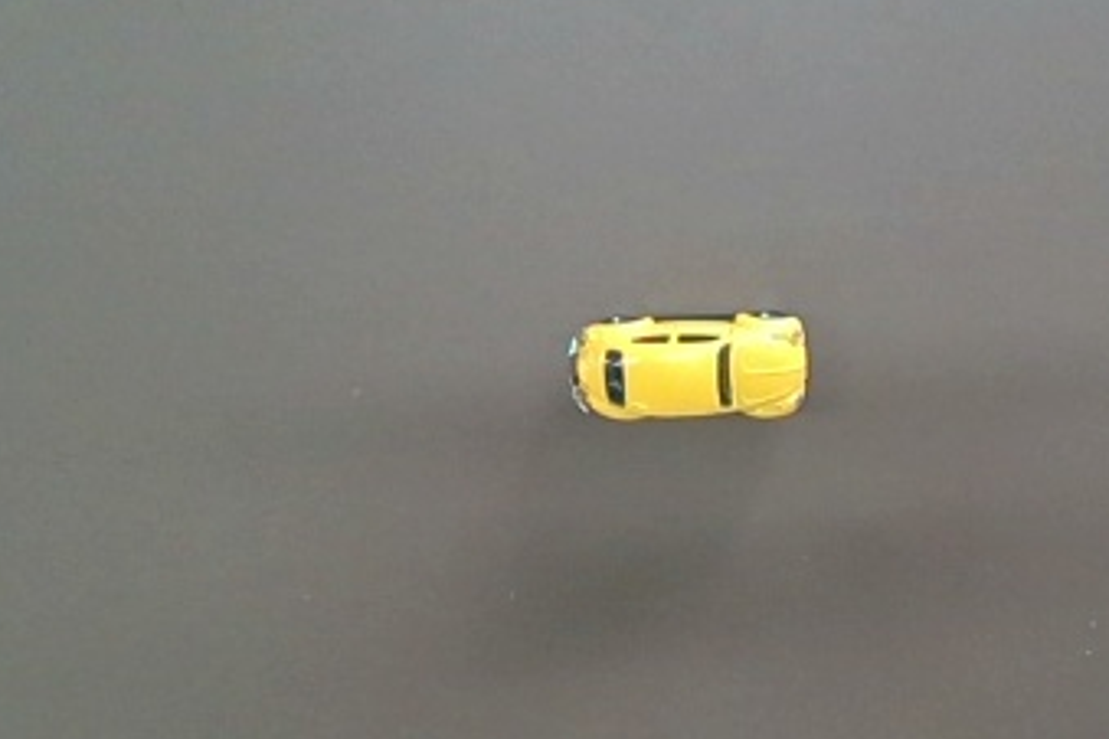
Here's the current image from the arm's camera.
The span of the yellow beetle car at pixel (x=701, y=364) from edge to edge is 47 mm.
